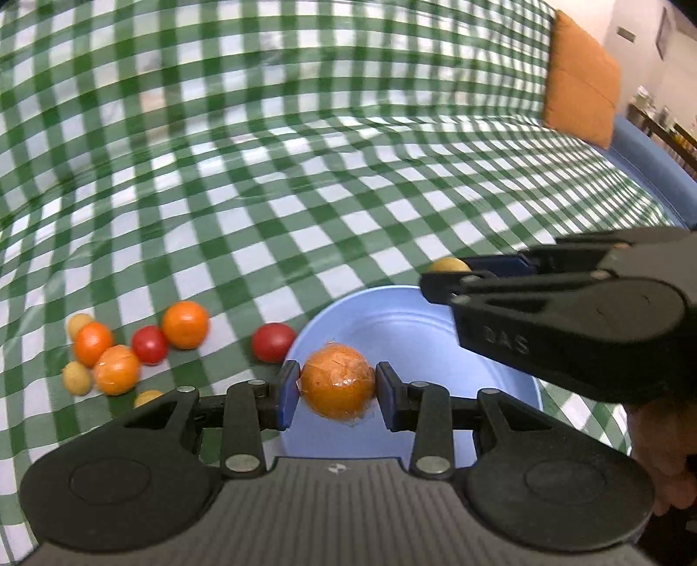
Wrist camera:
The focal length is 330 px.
farther from camera: point (174, 285) or point (453, 123)?
point (453, 123)
In this picture, how far from the camera is point (450, 89)? A rough figure will do.
about 57 cm
Point (82, 344) — depth? A rough figure will do.
about 19 cm
Say which is nearer to the lens: point (222, 351) or point (558, 195).
point (222, 351)
